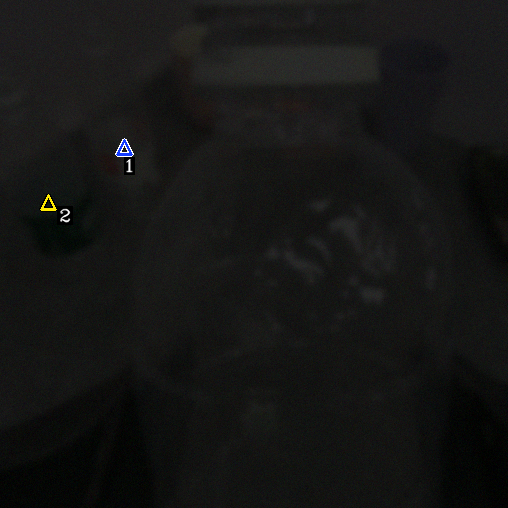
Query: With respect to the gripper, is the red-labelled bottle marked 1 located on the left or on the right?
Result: left
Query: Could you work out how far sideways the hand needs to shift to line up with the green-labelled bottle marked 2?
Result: 23 centimetres to the left
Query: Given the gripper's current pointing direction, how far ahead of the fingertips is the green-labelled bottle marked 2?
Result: 28 centimetres
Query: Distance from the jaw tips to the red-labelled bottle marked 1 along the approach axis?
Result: 36 centimetres
